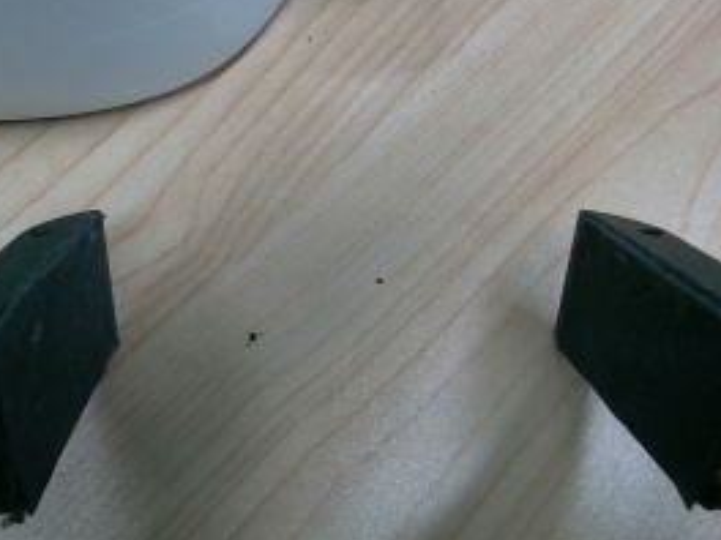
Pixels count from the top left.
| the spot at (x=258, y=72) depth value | 12.6 centimetres |
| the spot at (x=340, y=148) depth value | 12.0 centimetres |
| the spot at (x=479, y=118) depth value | 12.7 centimetres |
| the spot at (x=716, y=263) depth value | 7.9 centimetres |
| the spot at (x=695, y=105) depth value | 13.4 centimetres |
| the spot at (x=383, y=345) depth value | 10.5 centimetres |
